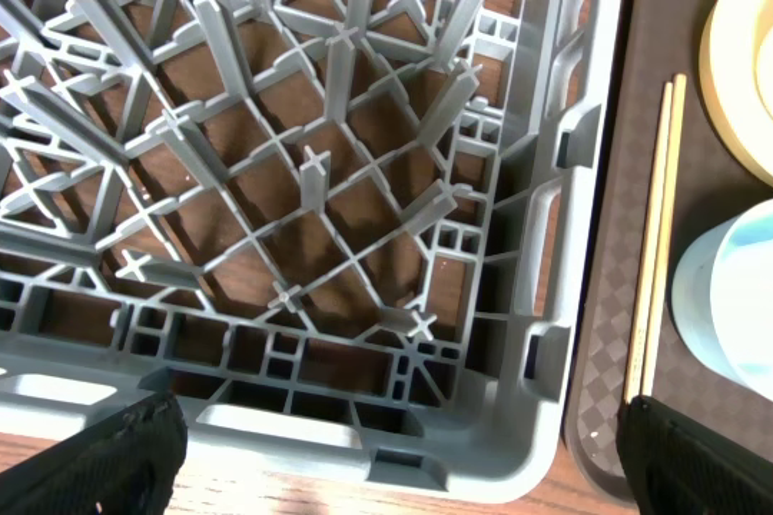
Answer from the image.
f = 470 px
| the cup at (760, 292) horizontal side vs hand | right |
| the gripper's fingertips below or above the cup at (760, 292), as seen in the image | below |
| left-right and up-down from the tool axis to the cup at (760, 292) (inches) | right by 7.5; down by 1.9 |
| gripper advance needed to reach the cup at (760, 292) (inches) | 5.4 |
